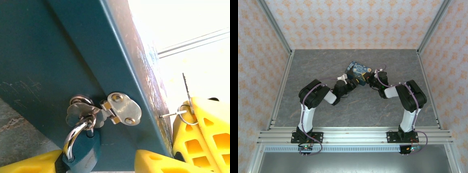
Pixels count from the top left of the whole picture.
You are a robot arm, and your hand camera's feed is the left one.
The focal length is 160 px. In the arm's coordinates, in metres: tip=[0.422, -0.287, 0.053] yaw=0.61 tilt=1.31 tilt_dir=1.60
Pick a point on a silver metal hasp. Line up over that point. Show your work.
Silver metal hasp: pixel (122, 108)
Spot straight below the gripper: (100, 157)
Gap right in the image ≈ -0.026 m (measured parallel to the ground, though from here the point appears right of the landing spot)
Gap up in the image ≈ 0.015 m
Image right, in the arm's axes = (cos(yaw), sin(yaw)) = (cos(0.61), sin(0.61)) = (0.820, 0.573)
Image up, in the arm's axes = (-sin(yaw), cos(yaw)) = (-0.573, 0.820)
Move = gap right × image right + gap up × image up = -0.026 × (0.820, 0.573) + 0.015 × (-0.573, 0.820) = (-0.030, -0.003) m
New position = tip + move = (0.422, -0.287) + (-0.030, -0.003) = (0.392, -0.290) m
Distance to move = √((-0.030)² + (-0.003)²) = 0.030 m
Lined up already (within 0.02 m)? 0.030 ≥ 0.02, so no
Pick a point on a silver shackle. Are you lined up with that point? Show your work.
Silver shackle: pixel (70, 142)
Spot straight below the gripper: (100, 157)
Gap right in the image ≈ -0.029 m
Gap up in the image ≈ 0.002 m
Image right, in the arm's axes = (cos(yaw), sin(yaw)) = (cos(0.61), sin(0.61)) = (0.820, 0.573)
Image up, in the arm's axes = (-sin(yaw), cos(yaw)) = (-0.573, 0.820)
Move = gap right × image right + gap up × image up = -0.029 × (0.820, 0.573) + 0.002 × (-0.573, 0.820) = (-0.025, -0.015) m
New position = tip + move = (0.422, -0.287) + (-0.025, -0.015) = (0.397, -0.302) m
Distance to move = √((-0.025)² + (-0.015)²) = 0.029 m
Lined up (within 0.02 m)? 0.029 ≥ 0.02, so no
